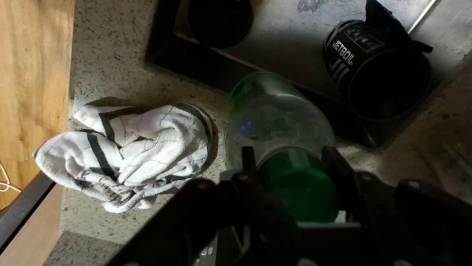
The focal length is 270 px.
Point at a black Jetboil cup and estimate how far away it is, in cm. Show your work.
Position in the image: (350, 62)
Endpoints: (345, 100), (406, 31)
Apparent size = sqrt((406 - 345)**2 + (100 - 31)**2) = 92 px
True size ~ 11.4 cm
Depth = focal length * true size / apparent size = 270 * 11.4 / 92 = 33.5 cm
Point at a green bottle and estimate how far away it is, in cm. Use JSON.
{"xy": [272, 118], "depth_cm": 18.2}
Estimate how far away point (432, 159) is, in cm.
39.9
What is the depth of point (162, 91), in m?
0.38
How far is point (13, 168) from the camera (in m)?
1.75
